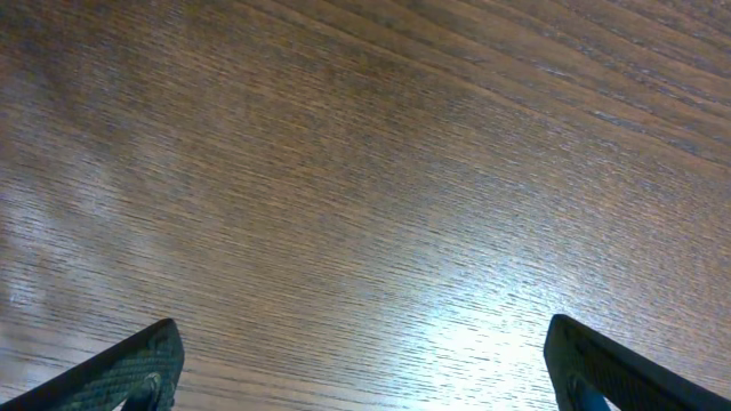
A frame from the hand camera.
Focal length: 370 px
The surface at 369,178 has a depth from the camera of five inches.
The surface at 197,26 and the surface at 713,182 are eight inches apart.
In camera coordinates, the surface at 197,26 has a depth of five inches.
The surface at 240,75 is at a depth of five inches.
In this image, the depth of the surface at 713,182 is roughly five inches.
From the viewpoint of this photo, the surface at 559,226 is six inches away.
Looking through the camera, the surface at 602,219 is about six inches away.
